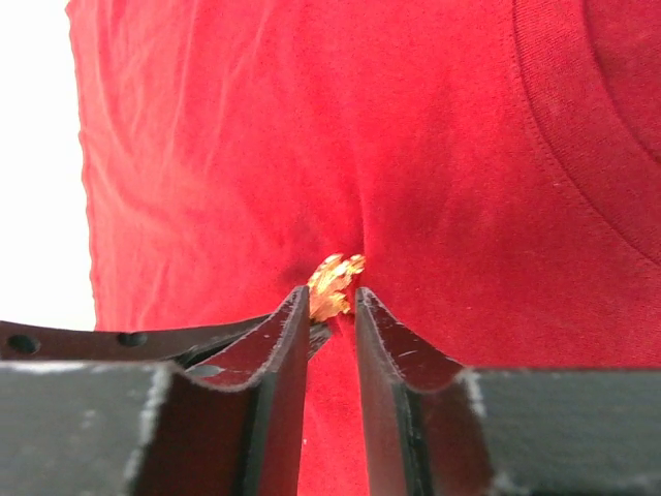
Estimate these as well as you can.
Counting only the direction the gripper points, the brooch at column 335, row 283 is ahead of the jaw tips by 0.017 metres.
